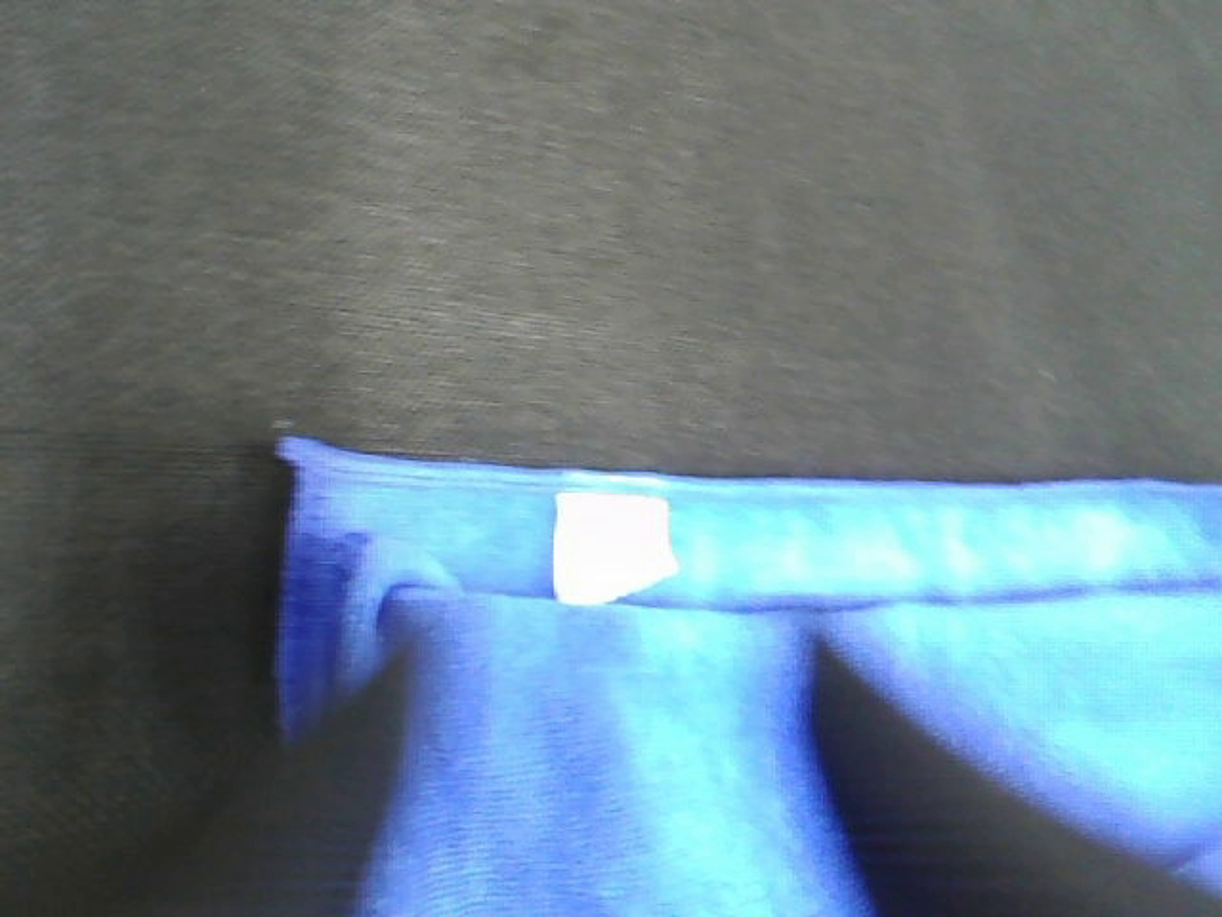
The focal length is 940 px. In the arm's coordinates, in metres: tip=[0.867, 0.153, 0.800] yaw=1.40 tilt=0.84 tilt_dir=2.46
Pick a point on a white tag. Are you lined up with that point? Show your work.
White tag: at (611, 545)
Where the gripper would land if lowered straight down: (433, 692)
Error right in the picture: about 0.038 m
Error up in the picture: about 0.032 m
Picture right, in the arm's axes = (cos(yaw), sin(yaw)) = (cos(1.40), sin(1.40)) = (0.170, 0.985)
Picture up, in the arm's axes = (-sin(yaw), cos(yaw)) = (-0.985, 0.170)
Move = error right * picture right + error up * picture up = 0.038 * (0.170, 0.985) + 0.032 * (-0.985, 0.170) = (-0.025, 0.043) m
Goal = tip + move = (0.867, 0.153) + (-0.025, 0.043) = (0.842, 0.196) m
Distance to move = sqrt((-0.025)^2 + 0.043^2) = 0.050 m
Lined up (within 0.02 m)? 0.050 >= 0.02, so no
